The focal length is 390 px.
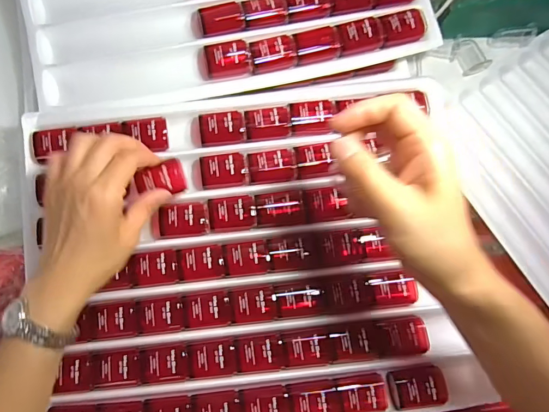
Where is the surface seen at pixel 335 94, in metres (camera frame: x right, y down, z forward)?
(0.057, -0.108, 0.402)

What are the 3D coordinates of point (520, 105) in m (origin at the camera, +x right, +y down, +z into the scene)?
(0.248, -0.101, 0.449)

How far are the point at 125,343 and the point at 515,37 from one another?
1.660ft

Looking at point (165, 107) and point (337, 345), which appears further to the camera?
point (165, 107)

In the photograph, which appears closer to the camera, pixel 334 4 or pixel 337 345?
pixel 337 345

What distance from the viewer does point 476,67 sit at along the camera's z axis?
0.458 m

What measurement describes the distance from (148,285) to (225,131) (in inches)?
6.15

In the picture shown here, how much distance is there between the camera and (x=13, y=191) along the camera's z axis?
14.40 inches

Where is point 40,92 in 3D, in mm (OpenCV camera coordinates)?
(-226, -110, 358)

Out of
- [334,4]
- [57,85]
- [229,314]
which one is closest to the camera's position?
[229,314]

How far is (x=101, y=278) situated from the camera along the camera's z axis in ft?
0.903

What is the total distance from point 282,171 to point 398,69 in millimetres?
177

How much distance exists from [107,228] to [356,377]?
0.768 ft

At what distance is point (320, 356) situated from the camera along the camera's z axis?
325 millimetres

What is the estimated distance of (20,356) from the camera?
237mm

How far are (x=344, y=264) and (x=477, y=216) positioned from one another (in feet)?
0.487

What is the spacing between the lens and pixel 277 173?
0.360 metres

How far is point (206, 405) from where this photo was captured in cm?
30.7

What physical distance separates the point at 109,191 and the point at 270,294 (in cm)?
15.8

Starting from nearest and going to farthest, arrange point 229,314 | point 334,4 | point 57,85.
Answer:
point 229,314 → point 57,85 → point 334,4

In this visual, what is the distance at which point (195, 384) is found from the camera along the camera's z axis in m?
0.308

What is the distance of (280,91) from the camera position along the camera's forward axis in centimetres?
41.3
